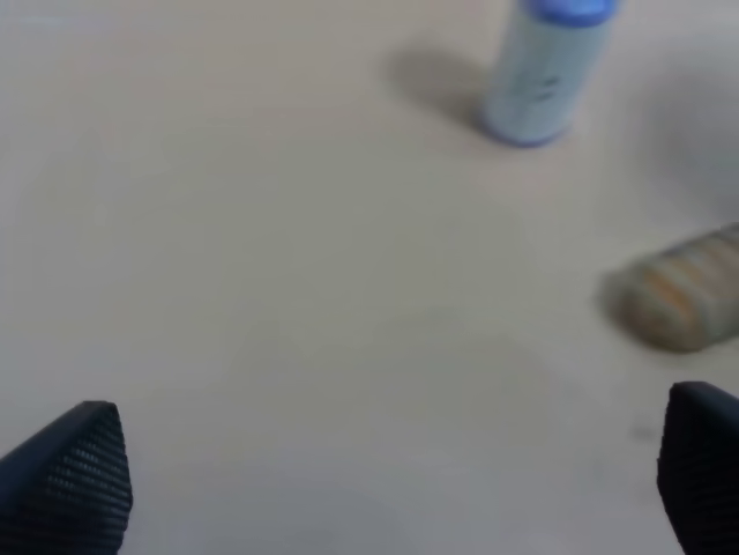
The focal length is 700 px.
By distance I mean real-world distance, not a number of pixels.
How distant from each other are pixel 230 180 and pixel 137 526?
0.742 ft

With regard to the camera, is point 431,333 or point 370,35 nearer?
point 431,333

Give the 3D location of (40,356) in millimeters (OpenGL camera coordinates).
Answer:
(-181, -42, -387)

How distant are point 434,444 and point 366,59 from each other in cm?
31.5

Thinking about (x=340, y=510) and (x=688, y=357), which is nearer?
(x=340, y=510)

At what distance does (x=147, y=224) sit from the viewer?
0.444m

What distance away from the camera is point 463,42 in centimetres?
57.9

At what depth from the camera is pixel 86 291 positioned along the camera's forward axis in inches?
16.26

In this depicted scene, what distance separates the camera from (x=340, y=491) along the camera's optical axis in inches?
14.36

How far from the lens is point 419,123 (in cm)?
52.2

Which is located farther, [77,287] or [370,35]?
[370,35]

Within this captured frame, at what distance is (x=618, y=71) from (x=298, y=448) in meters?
0.408

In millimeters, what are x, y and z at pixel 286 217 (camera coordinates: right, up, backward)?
(-56, 40, -460)

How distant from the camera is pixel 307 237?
453mm

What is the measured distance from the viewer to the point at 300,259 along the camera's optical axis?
1.451ft

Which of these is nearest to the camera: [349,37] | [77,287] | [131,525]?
[131,525]

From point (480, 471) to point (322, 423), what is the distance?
0.089 m

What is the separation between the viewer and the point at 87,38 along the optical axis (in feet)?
1.757

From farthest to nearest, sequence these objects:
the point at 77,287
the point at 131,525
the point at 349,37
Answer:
the point at 349,37
the point at 77,287
the point at 131,525

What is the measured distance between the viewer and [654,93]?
56.8cm

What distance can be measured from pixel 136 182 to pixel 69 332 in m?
0.115

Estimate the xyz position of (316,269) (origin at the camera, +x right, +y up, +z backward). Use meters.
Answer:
(-0.035, 0.005, -0.439)

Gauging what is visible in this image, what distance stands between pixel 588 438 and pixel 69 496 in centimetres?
34.4
